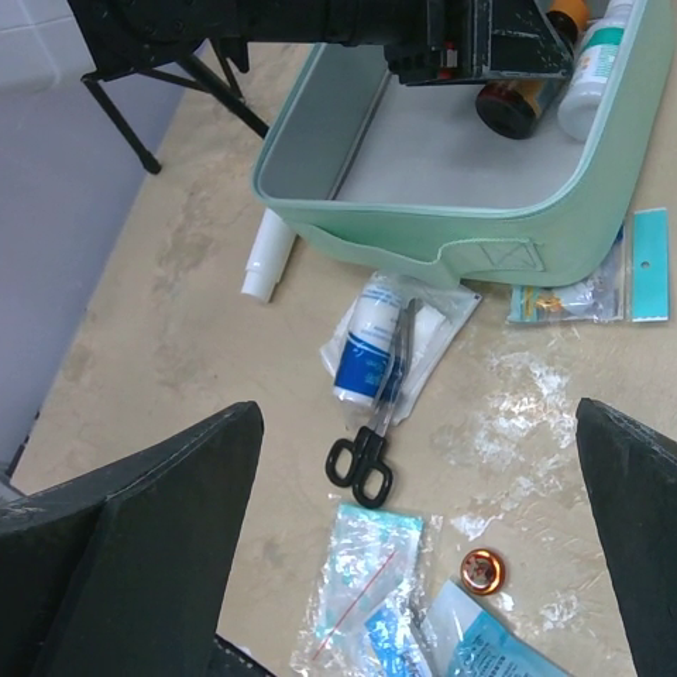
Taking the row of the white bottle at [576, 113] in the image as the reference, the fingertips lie below it.
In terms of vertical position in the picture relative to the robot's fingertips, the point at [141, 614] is further down.
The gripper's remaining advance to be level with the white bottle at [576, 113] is 10 inches.
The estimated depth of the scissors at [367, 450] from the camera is 15 inches.
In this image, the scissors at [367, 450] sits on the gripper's left.
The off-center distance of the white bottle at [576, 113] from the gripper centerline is 4 inches right.
